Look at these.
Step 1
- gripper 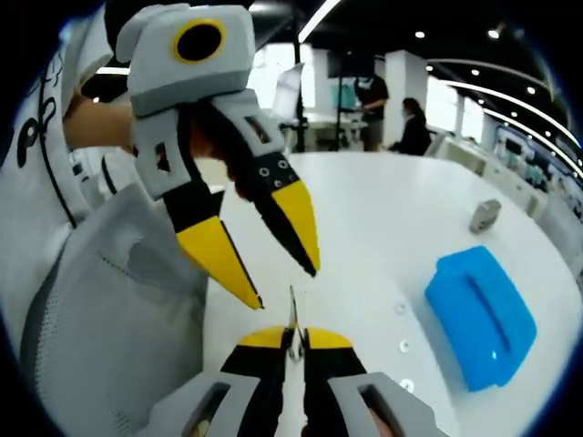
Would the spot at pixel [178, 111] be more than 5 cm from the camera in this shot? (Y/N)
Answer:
Y.
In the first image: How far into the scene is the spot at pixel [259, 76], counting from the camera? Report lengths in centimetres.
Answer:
About 291.9 cm from the camera.
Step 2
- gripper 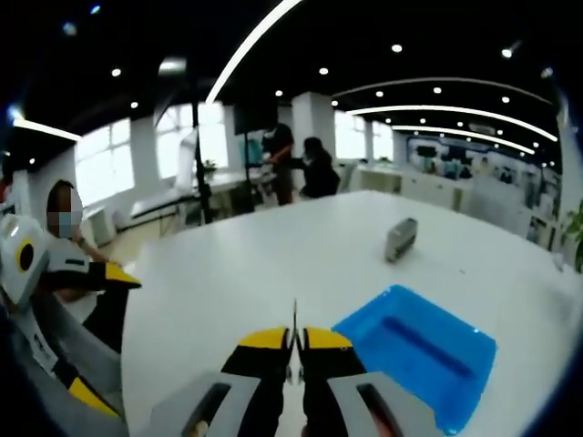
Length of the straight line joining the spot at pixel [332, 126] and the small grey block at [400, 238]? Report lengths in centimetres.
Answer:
I'd say 420.2 cm.
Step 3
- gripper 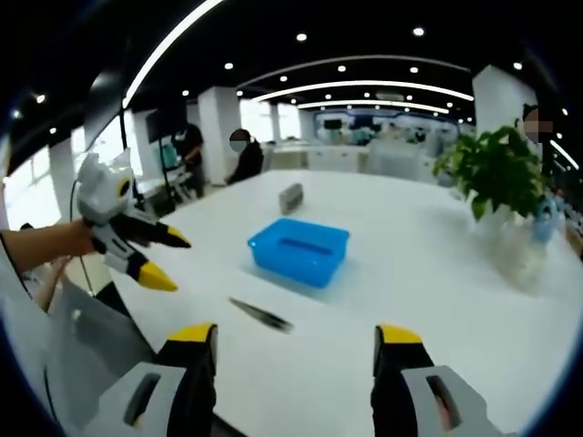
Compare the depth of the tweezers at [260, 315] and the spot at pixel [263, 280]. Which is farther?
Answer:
The spot at pixel [263, 280], it's more distant.
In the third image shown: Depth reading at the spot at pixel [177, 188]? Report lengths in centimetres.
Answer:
Looks like 195.1 cm.
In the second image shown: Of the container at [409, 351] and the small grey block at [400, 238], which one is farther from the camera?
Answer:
The small grey block is farther.
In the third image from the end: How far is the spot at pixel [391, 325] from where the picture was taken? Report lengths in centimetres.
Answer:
Around 16.7 cm.
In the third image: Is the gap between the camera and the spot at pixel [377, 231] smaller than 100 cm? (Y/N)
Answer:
Y.
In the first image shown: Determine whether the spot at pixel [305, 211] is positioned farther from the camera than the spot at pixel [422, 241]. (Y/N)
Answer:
N.
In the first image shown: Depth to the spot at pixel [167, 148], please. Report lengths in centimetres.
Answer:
7.1 cm, roughly.
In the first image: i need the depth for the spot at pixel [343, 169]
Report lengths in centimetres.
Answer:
It's 51.5 cm away.
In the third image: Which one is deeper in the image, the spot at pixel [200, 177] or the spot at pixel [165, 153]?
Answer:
The spot at pixel [200, 177] is further away.
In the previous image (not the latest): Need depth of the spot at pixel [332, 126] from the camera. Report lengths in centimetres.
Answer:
Somewhere near 375.0 cm.
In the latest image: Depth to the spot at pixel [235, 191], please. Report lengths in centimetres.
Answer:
Depth: 90.2 cm.
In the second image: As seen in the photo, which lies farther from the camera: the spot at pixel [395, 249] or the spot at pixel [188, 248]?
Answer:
Looks like the spot at pixel [188, 248].
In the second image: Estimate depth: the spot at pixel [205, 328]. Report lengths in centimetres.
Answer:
About 22.4 cm from the camera.
